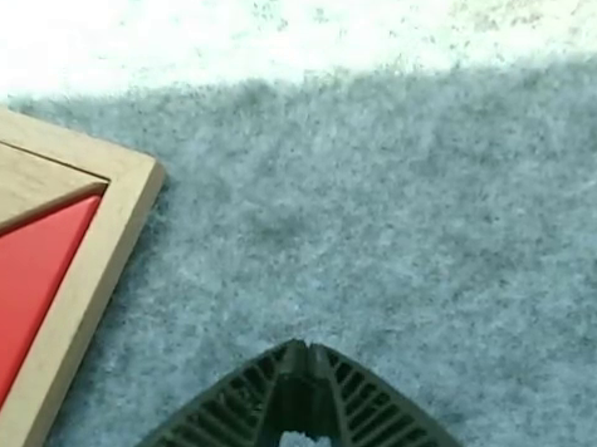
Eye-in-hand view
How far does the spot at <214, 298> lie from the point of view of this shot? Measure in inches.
Maybe 6.0 inches.
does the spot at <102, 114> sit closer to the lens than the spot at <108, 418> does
No.
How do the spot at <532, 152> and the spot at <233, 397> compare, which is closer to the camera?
The spot at <233, 397> is closer to the camera.
